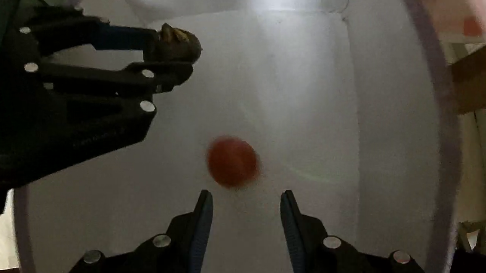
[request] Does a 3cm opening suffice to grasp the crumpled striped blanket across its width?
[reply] I can't find the crumpled striped blanket in this picture.
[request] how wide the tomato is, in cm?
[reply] 4.9cm
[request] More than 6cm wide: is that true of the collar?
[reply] I don't see any collar in this image.
